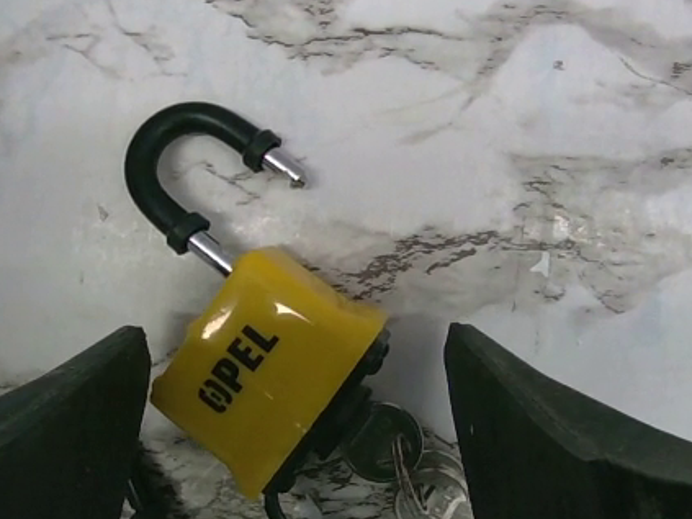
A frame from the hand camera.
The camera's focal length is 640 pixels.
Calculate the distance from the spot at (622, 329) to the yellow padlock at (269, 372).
0.089 meters.
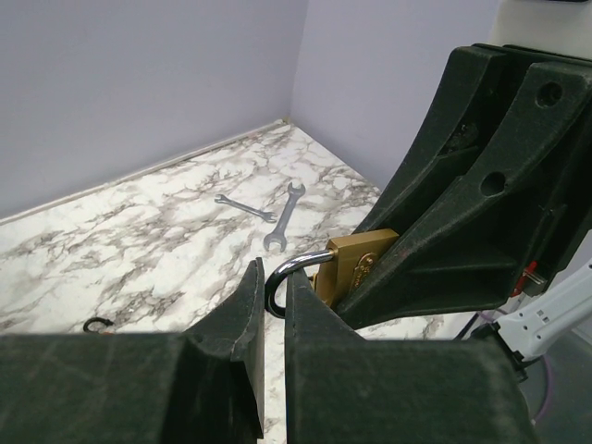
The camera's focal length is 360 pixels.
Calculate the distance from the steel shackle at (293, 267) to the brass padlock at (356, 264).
0.028 meters.
